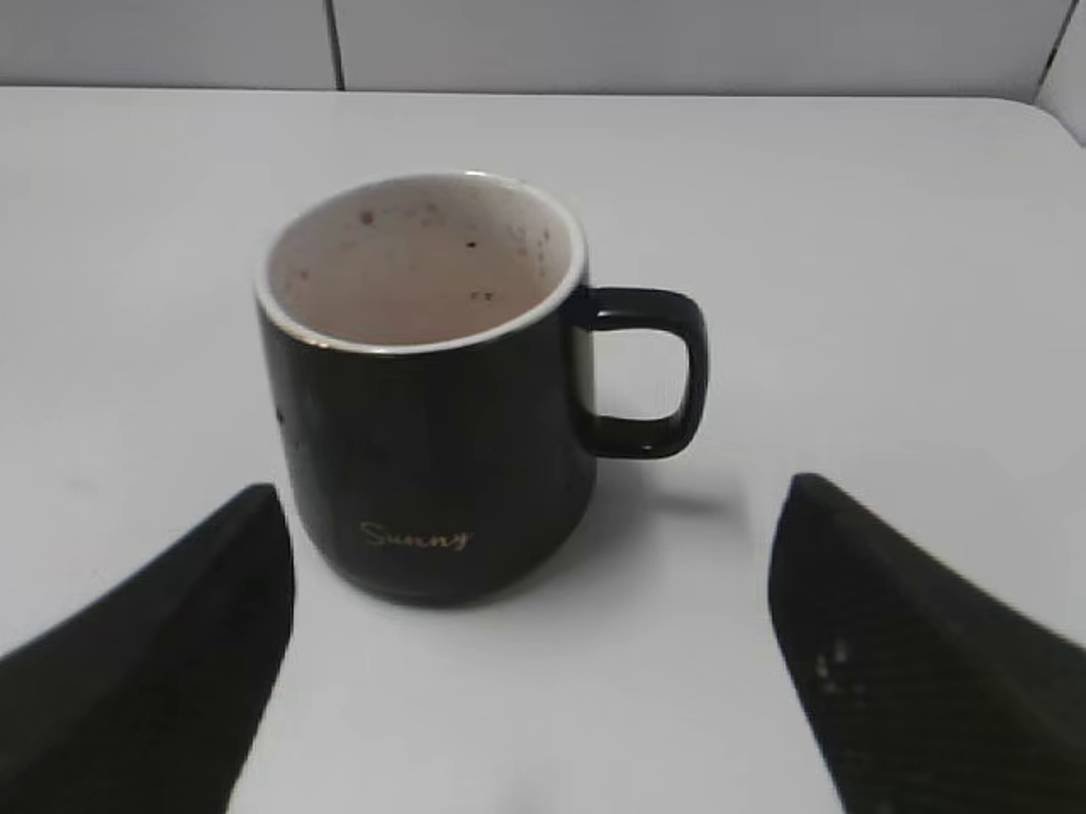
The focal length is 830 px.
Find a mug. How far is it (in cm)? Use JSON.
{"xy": [426, 441], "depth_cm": 18.6}
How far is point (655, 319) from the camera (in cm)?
20.6
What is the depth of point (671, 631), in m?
0.22
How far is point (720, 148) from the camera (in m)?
0.42
